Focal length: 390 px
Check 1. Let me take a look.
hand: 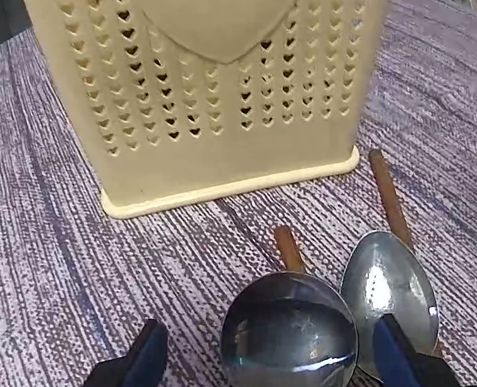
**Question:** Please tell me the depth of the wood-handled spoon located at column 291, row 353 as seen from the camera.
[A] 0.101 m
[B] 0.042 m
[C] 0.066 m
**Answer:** A

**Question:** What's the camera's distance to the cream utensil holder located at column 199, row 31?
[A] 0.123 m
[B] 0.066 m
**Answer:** A

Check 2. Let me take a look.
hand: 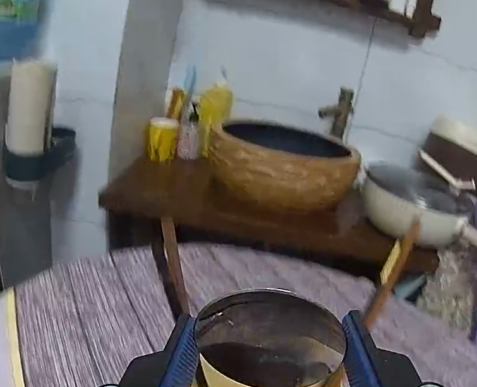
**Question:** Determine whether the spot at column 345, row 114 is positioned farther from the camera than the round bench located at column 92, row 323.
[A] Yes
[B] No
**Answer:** A

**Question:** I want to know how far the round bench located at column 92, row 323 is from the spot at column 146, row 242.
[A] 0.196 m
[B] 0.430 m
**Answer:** B

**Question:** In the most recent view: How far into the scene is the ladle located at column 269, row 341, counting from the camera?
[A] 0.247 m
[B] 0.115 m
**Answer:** B

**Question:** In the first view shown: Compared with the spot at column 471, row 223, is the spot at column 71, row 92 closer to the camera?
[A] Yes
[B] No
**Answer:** A

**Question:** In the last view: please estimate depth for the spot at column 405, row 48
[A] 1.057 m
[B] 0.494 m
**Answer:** A

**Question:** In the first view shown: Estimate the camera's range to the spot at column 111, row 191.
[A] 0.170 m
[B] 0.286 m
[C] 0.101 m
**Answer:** A

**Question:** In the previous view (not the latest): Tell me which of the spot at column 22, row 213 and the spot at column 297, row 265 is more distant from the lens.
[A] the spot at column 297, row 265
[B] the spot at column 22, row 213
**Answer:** B

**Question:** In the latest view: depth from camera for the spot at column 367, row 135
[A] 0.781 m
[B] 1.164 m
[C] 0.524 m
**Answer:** B

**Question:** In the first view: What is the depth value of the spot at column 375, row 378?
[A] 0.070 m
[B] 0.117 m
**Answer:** B

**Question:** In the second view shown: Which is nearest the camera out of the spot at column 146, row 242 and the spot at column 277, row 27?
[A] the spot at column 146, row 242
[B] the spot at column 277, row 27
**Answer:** A

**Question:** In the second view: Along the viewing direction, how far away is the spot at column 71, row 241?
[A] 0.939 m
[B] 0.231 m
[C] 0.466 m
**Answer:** A

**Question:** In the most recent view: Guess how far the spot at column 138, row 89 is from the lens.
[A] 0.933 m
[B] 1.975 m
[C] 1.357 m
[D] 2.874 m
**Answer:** A

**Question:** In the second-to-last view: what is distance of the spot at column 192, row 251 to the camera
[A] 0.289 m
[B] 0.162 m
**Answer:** B

